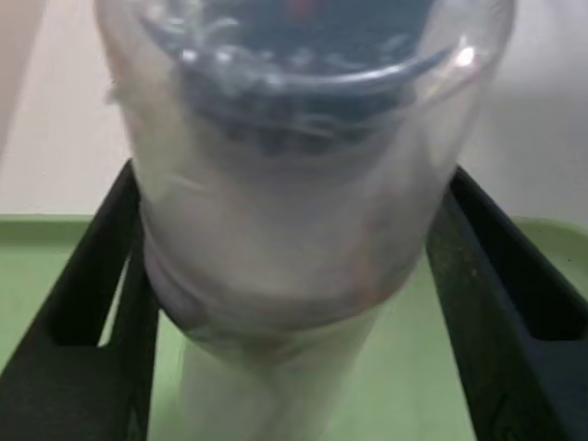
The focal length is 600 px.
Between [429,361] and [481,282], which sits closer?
[481,282]

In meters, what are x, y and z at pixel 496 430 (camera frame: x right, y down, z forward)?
(0.031, 0.032, 0.097)

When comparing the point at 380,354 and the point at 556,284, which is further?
the point at 380,354

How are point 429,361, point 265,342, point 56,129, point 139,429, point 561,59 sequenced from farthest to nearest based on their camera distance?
point 561,59, point 56,129, point 429,361, point 265,342, point 139,429

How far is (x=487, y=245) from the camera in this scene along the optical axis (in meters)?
0.111

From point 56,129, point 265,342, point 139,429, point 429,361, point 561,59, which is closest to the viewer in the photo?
point 139,429

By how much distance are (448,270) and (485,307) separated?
1.8 centimetres

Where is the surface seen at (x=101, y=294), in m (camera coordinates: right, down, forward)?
(-0.032, 0.012, 0.096)

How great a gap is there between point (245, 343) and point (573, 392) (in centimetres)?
5.0

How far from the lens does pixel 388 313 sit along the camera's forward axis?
198mm

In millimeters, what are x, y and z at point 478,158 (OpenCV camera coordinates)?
(69, -24, 232)

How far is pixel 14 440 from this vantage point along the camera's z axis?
7.1 centimetres

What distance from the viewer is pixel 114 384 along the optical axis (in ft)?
0.260

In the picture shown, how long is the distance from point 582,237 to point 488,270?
12.2 centimetres

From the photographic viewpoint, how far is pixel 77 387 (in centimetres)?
7.8

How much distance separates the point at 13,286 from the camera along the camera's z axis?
0.196 m

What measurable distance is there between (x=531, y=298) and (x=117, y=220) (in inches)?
2.80

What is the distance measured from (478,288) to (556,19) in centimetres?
21.6

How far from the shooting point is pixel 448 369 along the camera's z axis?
19.0 centimetres

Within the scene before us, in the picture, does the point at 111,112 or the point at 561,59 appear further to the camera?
the point at 561,59

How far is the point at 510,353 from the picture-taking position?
9.1cm

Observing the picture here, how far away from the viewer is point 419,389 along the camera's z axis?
0.612ft

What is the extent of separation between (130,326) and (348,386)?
10.8cm
